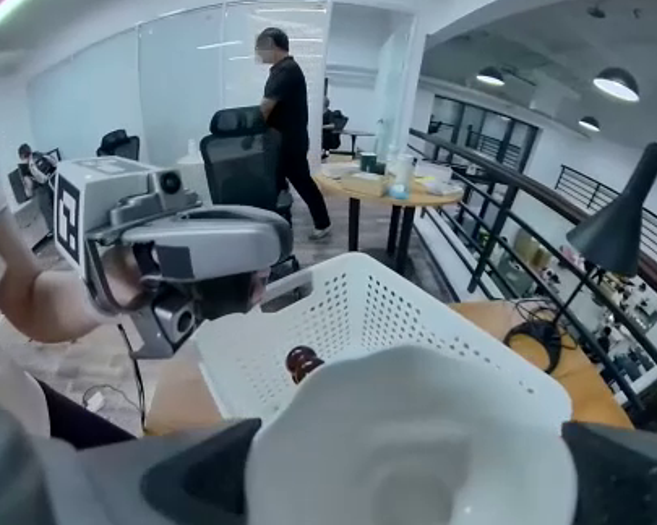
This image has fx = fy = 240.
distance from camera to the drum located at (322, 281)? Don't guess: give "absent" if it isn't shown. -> absent
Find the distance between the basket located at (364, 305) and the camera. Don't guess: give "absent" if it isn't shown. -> 41cm
